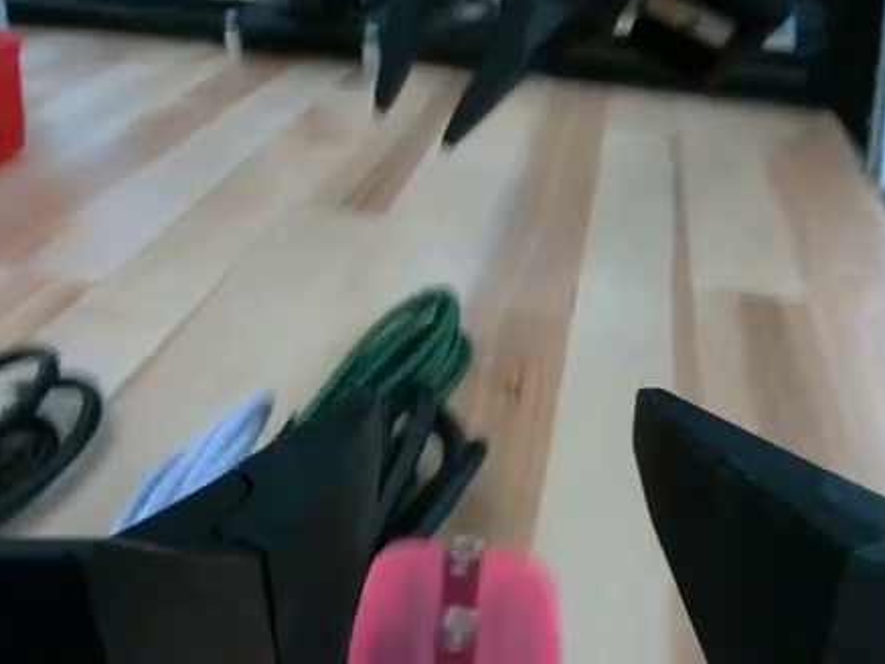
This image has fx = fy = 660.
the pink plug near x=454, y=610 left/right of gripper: left
